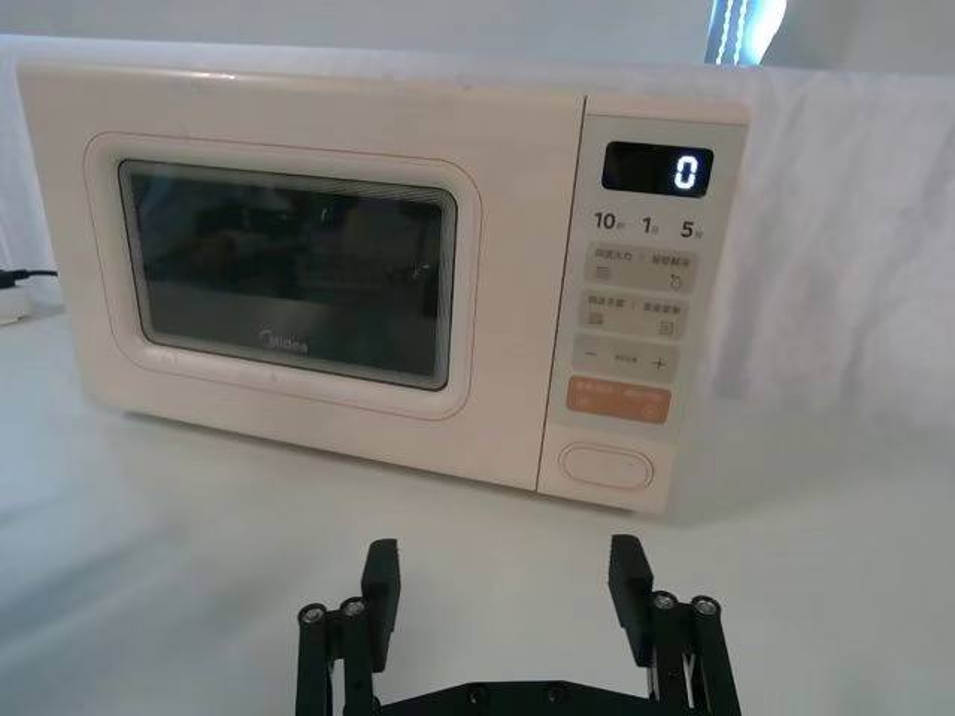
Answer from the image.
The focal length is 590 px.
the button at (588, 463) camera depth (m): 0.364
